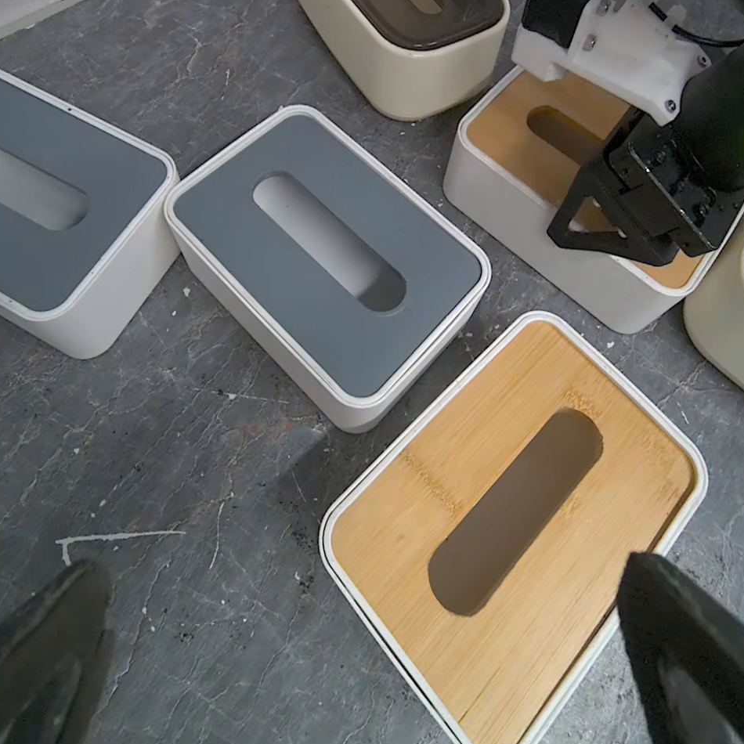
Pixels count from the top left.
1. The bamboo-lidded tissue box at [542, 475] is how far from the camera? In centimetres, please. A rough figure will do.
about 26cm
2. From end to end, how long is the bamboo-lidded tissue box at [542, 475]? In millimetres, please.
about 178mm
